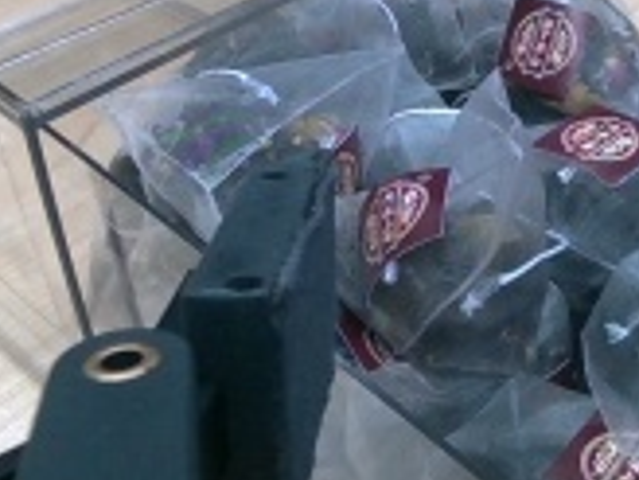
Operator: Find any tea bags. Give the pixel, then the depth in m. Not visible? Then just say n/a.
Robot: column 446, row 212, 0.129 metres
